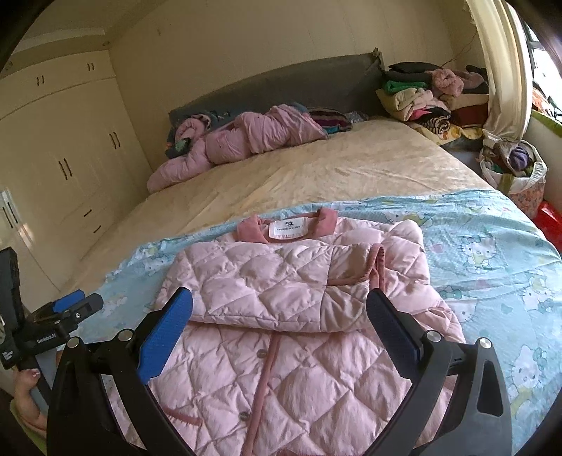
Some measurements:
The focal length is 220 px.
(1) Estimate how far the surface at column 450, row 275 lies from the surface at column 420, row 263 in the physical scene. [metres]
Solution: Looks like 0.08 m.
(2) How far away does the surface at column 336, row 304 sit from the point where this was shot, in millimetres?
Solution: Depth: 256 mm.
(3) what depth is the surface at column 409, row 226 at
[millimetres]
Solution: 346 mm from the camera.
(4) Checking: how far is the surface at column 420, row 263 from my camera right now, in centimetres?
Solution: I'd estimate 28 cm.
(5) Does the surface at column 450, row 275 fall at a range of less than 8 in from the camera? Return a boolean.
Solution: false
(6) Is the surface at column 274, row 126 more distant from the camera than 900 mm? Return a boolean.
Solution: true
